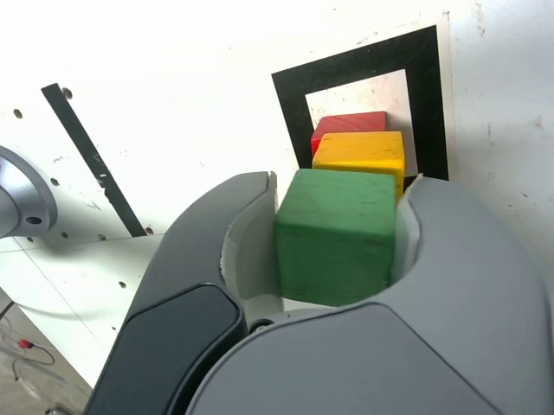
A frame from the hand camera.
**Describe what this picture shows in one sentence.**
A gray robot gripper is around a green block, with a yellow block and a red block just beyond it near a black taped outline on a white surface.

**I'd like the distance from the camera to the surface at <179, 322>.**
approximately 67mm

**The yellow cube at <359, 156> — depth?**
approximately 151mm

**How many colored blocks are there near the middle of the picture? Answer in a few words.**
Three blocks

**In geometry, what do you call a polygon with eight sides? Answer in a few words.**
An octagon

**Estimate the camera's range to the surface at <392, 170>.**
approximately 142mm

**Please verify whether the lens is less than 510mm from the surface at <188, 73>.**
yes

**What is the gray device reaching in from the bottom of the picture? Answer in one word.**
Gripper

